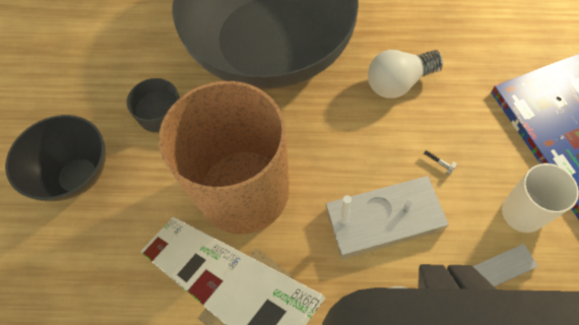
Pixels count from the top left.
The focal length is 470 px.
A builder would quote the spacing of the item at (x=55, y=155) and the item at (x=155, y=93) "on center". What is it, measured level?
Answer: About 10.9 centimetres.
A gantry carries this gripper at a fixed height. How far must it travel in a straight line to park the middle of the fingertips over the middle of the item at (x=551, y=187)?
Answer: About 21.7 centimetres.
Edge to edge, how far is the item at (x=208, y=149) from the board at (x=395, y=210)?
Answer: About 3.9 centimetres.
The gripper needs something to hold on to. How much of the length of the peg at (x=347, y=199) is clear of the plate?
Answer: About 5.6 centimetres.
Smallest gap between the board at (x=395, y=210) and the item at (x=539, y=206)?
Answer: About 6.3 centimetres.
